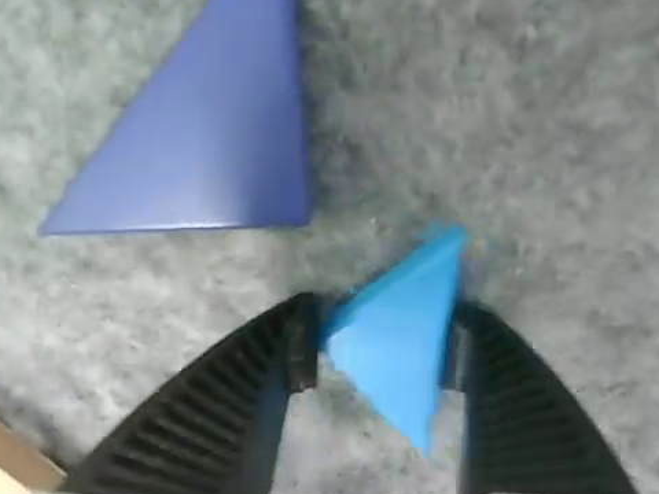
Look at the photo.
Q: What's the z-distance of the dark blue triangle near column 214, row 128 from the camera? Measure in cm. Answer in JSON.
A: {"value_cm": 10.0}
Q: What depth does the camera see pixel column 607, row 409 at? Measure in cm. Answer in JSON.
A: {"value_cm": 11.9}
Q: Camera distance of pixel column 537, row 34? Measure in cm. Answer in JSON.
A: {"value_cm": 9.4}
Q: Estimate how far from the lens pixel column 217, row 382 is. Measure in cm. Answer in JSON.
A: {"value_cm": 10.0}
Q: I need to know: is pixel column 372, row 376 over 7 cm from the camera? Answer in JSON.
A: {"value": true}
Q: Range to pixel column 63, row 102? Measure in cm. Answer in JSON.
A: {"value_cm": 11.1}
